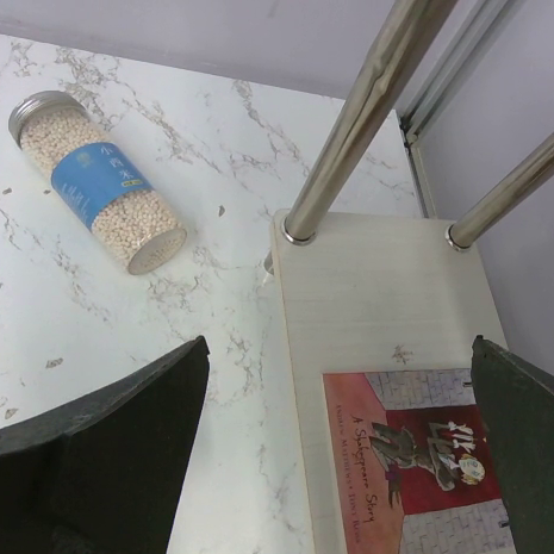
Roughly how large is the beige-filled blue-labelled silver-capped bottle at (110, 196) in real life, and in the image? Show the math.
Actual span ≈ 15.8 cm
Endpoints: (25, 99), (166, 260)
Span in the image = √((166 − 25)² + (260 − 99)²) = 214 px
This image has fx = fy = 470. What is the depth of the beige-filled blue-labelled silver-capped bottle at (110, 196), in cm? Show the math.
Depth = focal length × actual span / span in the image = 470 × 15.8 / 214 = 34.7 cm
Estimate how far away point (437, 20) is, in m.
0.216
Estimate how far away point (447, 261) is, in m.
0.426
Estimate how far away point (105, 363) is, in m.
0.344
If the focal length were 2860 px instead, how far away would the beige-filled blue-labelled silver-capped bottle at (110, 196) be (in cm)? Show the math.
Depth = focal length × actual span / span in the image = 2860 × 15.8 / 214 = 211.2 cm
